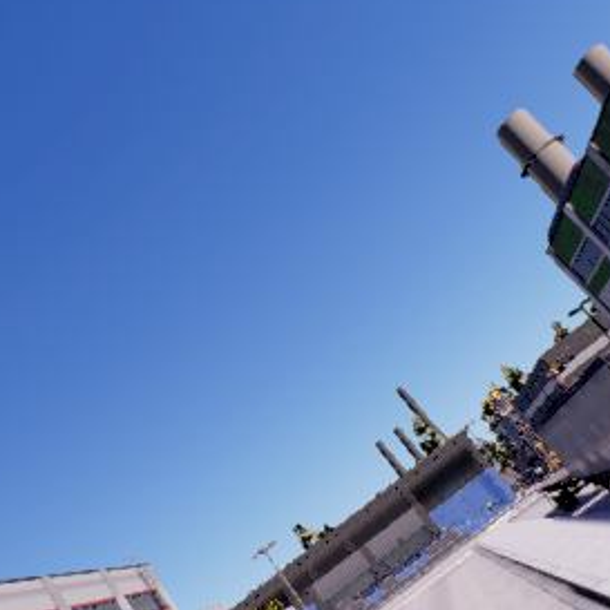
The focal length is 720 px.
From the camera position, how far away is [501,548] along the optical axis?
3496 centimetres

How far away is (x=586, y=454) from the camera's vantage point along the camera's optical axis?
80.6 feet

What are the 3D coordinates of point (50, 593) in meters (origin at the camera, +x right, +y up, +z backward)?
(-15.74, -17.89, -41.09)

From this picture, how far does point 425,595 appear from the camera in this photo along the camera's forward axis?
45.3 m

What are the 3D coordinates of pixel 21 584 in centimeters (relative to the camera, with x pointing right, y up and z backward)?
(-1678, -1661, -3939)

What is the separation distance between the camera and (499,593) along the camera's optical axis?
23.2 meters

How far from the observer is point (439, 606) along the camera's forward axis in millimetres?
32757

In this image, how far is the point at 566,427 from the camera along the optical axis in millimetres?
24500

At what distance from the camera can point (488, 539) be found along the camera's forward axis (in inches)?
1927

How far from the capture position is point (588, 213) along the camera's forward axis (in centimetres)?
5069

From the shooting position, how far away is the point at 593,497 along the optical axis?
32798 mm

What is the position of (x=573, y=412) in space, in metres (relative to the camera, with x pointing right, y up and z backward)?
(8.30, -3.53, -22.19)
